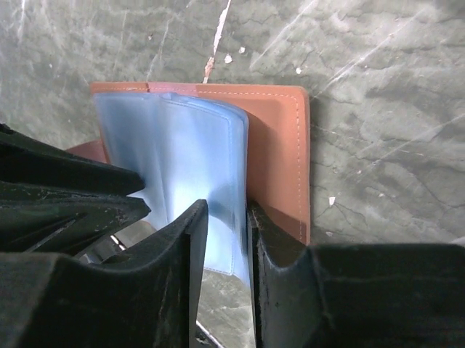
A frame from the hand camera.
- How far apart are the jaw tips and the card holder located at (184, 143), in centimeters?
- about 4.0cm
